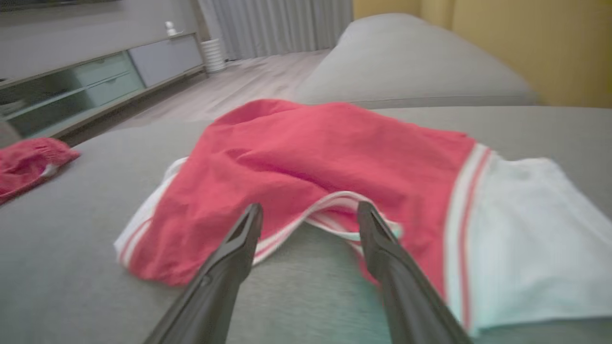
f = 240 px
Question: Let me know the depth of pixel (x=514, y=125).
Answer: 257 mm

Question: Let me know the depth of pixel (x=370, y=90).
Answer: 521 mm

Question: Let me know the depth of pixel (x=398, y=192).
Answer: 159 mm

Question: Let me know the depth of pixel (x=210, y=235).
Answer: 162 mm

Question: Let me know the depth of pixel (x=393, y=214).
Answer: 156 mm

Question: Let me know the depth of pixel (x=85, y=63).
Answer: 1583 mm

